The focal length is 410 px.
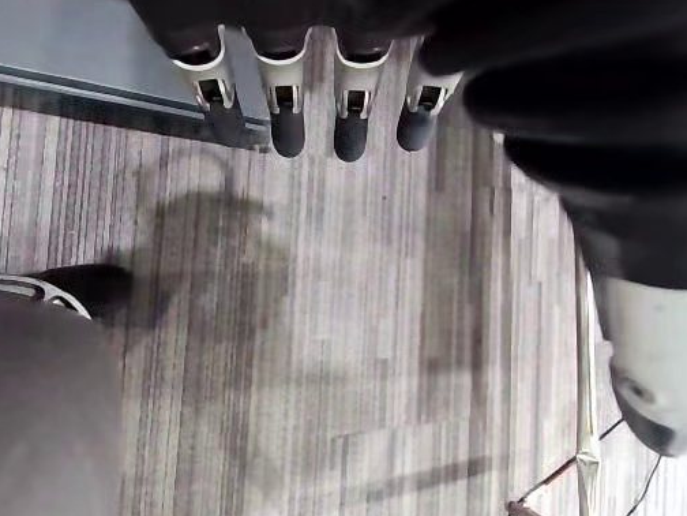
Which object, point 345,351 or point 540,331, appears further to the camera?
point 540,331

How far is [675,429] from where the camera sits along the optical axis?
12.3 cm

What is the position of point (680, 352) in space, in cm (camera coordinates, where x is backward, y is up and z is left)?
(-10.0, -2.2, -7.9)

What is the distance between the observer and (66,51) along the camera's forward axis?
0.408 meters

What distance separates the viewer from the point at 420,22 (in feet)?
0.231

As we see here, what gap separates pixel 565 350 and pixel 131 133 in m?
0.934

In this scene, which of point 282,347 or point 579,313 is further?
point 579,313

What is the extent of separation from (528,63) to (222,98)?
0.305 feet

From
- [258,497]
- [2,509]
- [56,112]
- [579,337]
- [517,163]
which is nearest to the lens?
[517,163]

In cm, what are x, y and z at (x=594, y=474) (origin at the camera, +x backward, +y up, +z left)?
(-73.5, -37.0, -43.2)

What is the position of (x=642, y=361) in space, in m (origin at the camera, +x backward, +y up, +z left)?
(-0.108, -0.026, -0.076)

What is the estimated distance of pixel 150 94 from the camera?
43.9 centimetres

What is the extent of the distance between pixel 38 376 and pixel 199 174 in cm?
48.4

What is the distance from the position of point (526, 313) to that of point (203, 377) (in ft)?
2.137

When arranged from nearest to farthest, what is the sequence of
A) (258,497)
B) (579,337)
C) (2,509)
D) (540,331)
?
1. (2,509)
2. (258,497)
3. (579,337)
4. (540,331)

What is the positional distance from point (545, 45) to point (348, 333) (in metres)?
0.660

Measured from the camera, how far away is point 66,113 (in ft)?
1.731

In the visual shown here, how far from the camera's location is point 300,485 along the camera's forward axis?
66.5cm

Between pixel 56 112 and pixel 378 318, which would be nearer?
pixel 56 112

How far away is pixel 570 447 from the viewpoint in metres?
0.932

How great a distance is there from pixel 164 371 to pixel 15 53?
0.406 metres

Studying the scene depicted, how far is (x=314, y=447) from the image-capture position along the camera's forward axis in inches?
26.56

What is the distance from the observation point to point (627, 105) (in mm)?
62
